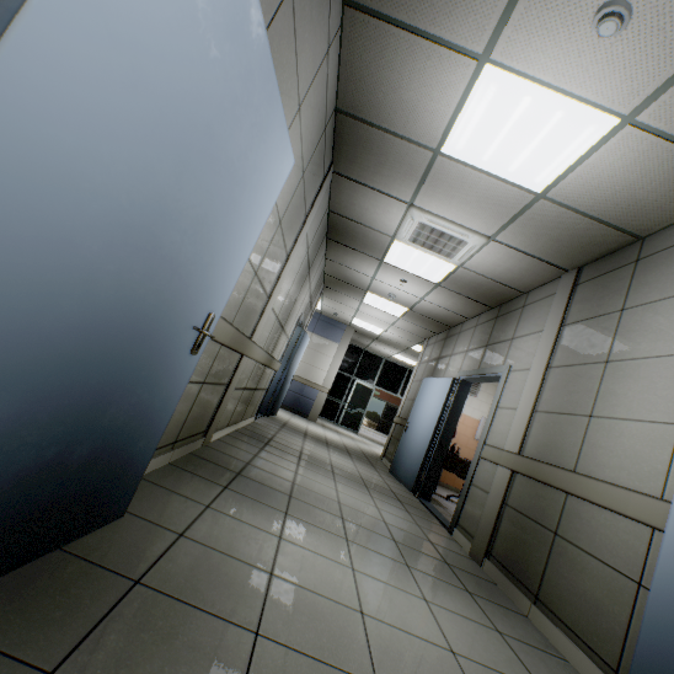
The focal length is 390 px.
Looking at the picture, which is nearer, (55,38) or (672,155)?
(55,38)

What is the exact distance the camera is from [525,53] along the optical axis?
2.36m

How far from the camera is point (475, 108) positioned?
2885 mm

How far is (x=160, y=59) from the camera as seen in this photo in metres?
1.01

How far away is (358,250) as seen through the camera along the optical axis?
21.1ft

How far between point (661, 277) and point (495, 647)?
2913 mm

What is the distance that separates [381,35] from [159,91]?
224cm

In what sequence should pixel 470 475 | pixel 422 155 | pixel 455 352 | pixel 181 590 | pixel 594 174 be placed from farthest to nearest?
pixel 455 352
pixel 470 475
pixel 422 155
pixel 594 174
pixel 181 590

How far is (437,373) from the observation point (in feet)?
26.7

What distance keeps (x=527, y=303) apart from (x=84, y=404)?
531 centimetres

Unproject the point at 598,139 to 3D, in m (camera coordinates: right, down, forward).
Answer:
(1.83, -1.38, 2.71)

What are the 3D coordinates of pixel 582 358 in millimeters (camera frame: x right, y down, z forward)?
(2286, 198, 3656)

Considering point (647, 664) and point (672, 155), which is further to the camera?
point (672, 155)

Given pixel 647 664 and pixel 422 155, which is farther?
pixel 422 155

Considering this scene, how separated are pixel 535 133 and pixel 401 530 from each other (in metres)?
3.69

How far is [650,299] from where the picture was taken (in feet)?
10.2

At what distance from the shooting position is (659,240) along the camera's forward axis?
328 cm

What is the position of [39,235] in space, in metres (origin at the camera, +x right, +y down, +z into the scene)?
(-0.67, -0.23, 0.89)

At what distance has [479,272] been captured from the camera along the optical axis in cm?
542

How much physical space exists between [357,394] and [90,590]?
14528 millimetres

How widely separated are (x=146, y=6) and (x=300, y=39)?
1526 mm

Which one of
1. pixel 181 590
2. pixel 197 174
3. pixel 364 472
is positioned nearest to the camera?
pixel 197 174

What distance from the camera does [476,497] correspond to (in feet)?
14.8
